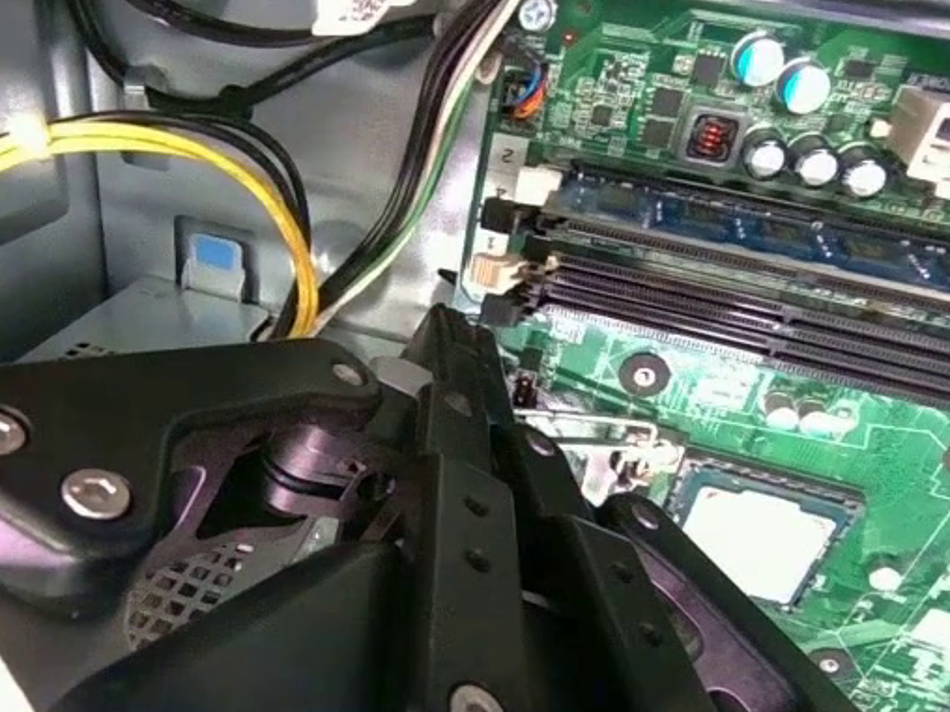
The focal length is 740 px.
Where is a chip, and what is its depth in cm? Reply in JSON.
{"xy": [765, 522], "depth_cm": 18.3}
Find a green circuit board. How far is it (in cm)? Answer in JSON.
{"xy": [636, 62], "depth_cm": 14.6}
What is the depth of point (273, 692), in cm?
6.3
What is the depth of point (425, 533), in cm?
8.3
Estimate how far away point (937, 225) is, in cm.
14.5
